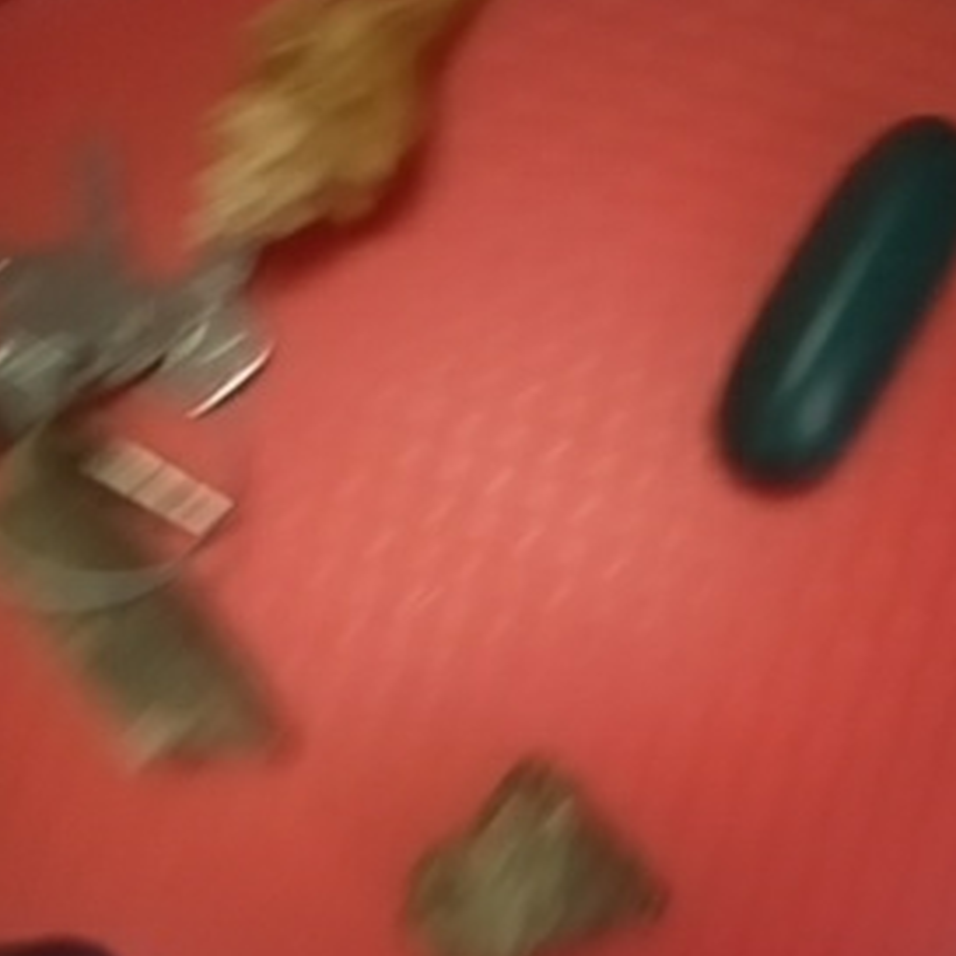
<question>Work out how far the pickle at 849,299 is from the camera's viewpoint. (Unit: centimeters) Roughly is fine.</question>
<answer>Around 21 cm.</answer>
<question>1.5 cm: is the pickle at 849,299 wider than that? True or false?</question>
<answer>True.</answer>
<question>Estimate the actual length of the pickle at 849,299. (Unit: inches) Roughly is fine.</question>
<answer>Around 3 in.</answer>
